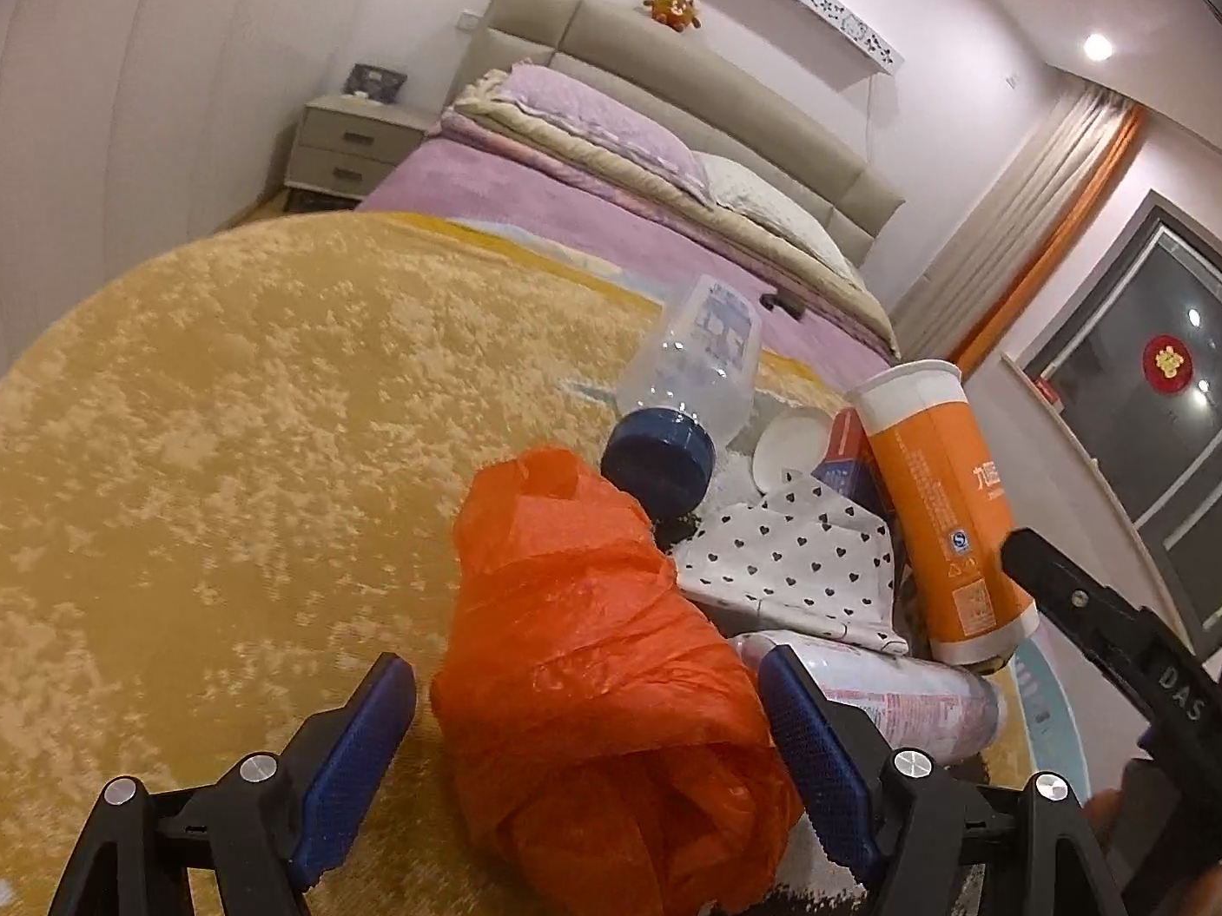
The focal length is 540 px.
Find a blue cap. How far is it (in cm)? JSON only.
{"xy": [658, 455], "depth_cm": 18.2}
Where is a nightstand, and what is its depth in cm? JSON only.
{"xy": [350, 141], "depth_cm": 136.0}
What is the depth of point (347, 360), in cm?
17.7
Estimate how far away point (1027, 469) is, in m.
1.632
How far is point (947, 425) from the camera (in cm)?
16.6
